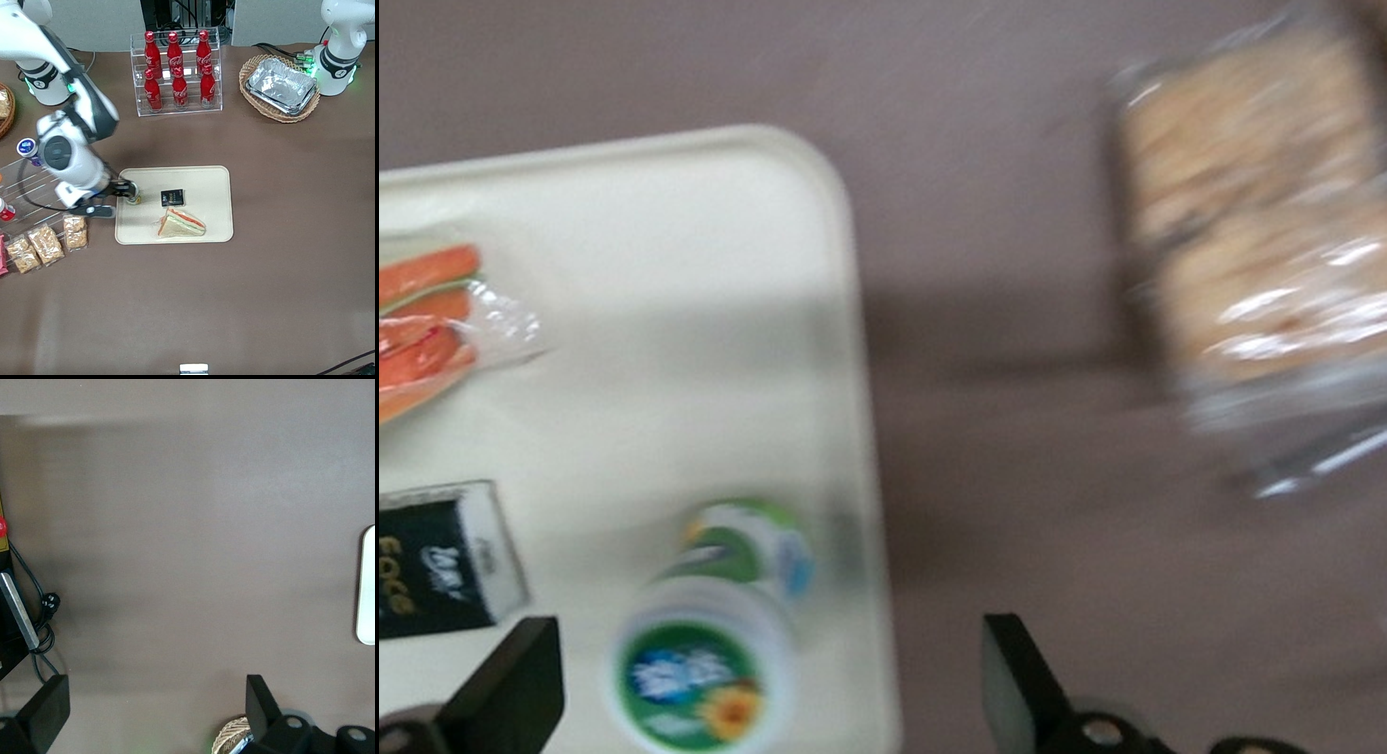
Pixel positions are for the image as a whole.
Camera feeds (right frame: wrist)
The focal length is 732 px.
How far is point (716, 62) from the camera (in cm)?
25.0
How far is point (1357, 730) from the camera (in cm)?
28.5
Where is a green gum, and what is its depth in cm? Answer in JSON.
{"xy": [707, 662], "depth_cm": 17.9}
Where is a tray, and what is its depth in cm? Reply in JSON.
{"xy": [686, 297], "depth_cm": 26.8}
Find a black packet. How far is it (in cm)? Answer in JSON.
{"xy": [406, 560], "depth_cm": 27.1}
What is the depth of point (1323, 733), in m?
0.29
